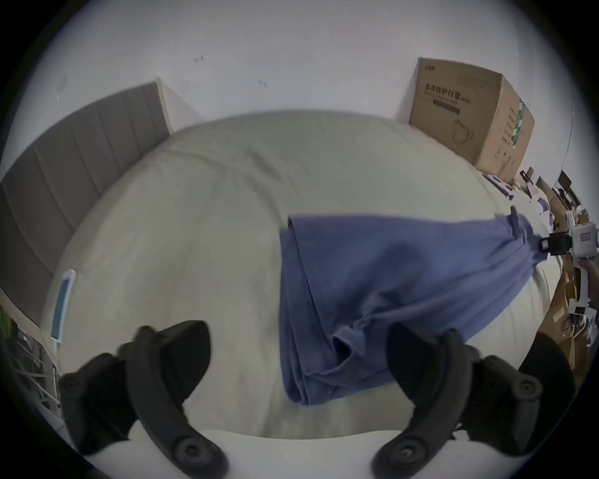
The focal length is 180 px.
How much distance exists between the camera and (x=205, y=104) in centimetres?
70.6

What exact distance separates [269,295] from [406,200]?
259 millimetres

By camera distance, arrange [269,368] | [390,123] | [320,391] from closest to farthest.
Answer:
1. [320,391]
2. [269,368]
3. [390,123]

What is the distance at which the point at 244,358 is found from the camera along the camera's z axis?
4.97 inches

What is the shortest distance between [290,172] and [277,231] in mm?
145

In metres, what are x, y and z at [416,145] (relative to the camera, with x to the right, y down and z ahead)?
(0.419, -0.343, 0.490)

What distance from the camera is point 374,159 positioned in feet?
1.175

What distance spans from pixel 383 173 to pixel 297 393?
0.371 metres

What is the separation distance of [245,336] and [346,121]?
786 millimetres

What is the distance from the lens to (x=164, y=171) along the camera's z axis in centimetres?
35.7

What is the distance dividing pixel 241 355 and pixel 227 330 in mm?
27

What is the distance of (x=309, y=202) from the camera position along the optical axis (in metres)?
0.249

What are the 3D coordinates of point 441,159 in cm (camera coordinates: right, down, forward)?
(47.9, -27.4, 43.4)

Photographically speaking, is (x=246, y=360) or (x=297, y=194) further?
(x=297, y=194)

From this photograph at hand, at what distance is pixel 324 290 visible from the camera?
0.152 meters

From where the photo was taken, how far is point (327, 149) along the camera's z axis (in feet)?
1.251

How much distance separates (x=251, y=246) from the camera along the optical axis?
201 mm

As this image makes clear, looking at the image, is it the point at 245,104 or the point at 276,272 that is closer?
the point at 276,272

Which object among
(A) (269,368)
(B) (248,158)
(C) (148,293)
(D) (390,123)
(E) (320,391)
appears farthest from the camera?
(D) (390,123)

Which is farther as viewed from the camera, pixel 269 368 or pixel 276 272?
pixel 276 272

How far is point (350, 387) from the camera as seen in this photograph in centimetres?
9.9

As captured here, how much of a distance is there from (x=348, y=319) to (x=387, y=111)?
1.224 metres

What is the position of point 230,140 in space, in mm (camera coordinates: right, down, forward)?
(-208, -300, 453)
